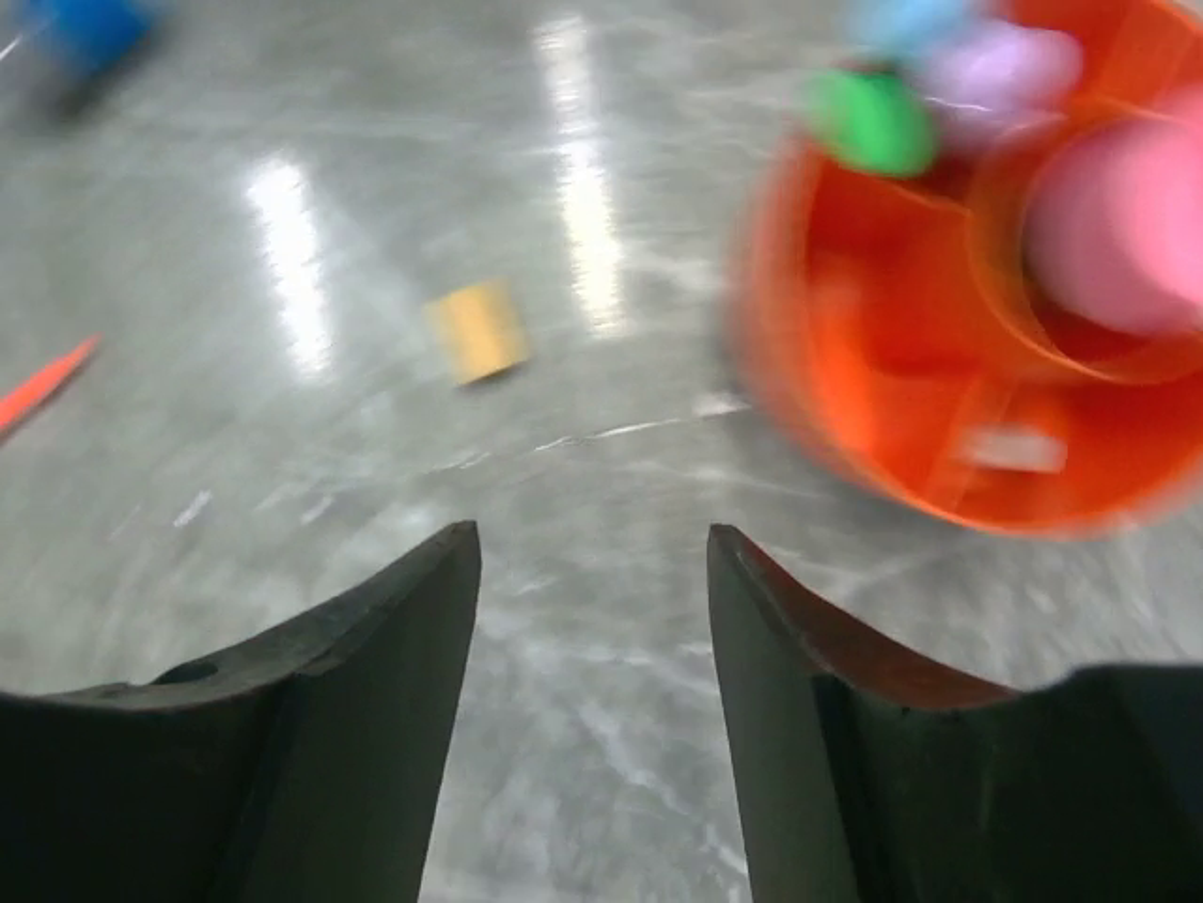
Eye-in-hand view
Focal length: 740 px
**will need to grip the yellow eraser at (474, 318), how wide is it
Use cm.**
3.0 centimeters

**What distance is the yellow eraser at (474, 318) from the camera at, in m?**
0.270 meters

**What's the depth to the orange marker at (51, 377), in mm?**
271 millimeters

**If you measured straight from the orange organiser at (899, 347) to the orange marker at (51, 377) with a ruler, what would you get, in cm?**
30.2 centimeters

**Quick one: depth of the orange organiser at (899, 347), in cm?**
23.6 centimeters

